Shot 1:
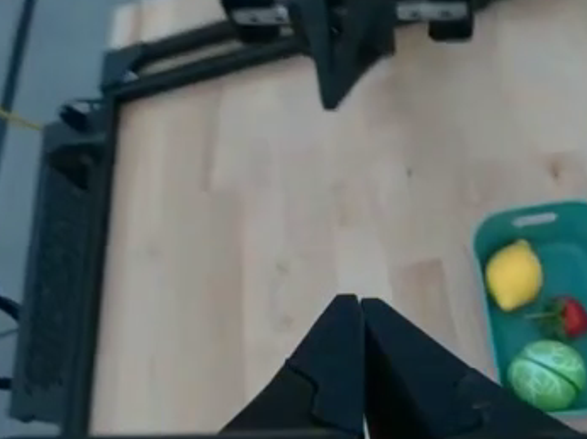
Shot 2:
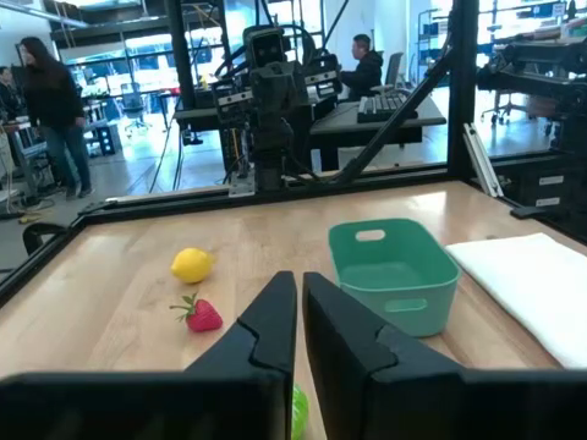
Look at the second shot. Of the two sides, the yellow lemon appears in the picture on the left.
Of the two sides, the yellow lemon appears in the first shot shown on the right.
